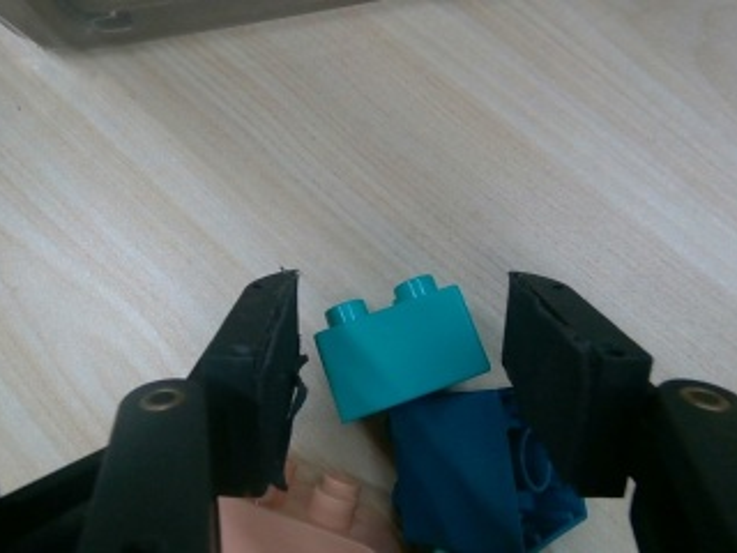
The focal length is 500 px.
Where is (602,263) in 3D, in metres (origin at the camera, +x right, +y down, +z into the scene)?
(0.063, -0.003, 0.135)

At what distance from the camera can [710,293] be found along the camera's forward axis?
5.22 inches

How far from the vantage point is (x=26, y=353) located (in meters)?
0.134

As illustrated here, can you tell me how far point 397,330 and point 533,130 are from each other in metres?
0.080

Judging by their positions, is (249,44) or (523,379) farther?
(249,44)

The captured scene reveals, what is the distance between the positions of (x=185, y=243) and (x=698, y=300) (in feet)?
0.457

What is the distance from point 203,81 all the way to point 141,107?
0.020 metres

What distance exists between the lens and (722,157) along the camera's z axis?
0.141m

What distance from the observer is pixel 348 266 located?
0.137m

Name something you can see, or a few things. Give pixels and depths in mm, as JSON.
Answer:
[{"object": "teal brick", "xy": [401, 346], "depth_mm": 101}]

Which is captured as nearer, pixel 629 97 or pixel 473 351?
pixel 473 351

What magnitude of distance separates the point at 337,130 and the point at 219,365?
0.094 m

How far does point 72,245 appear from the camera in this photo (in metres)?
0.140

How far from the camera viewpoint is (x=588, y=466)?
0.238 ft

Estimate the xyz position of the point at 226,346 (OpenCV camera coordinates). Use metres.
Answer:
(-0.020, 0.010, 0.072)

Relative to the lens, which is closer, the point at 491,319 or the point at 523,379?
the point at 523,379

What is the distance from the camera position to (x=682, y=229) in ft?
0.448

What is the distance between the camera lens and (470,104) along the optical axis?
14.6 centimetres
